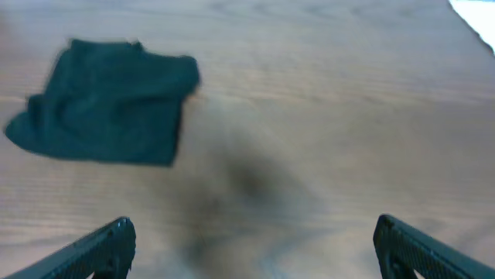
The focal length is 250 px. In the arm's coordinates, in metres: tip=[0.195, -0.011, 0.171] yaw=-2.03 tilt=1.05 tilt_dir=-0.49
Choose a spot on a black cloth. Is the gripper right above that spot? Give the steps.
Black cloth: at (102, 117)
Spot straight below the gripper: (237, 276)
Gap right in the picture ≈ -0.160 m
Gap up in the picture ≈ 0.153 m
Picture right, in the arm's axes = (cos(yaw), sin(yaw)) = (cos(-2.03), sin(-2.03)) = (-0.443, -0.896)
Picture up, in the arm's axes = (-sin(yaw), cos(yaw)) = (0.896, -0.443)
Move = gap right × picture right + gap up × picture up = -0.160 × (-0.443, -0.896) + 0.153 × (0.896, -0.443) = (0.208, 0.076) m
Target = tip + move = (0.195, -0.011) + (0.208, 0.076) = (0.403, 0.065) m
Distance to move = √(0.208² + 0.076²) = 0.221 m
Lined up (within 0.02 m)? 0.221 ≥ 0.02, so no
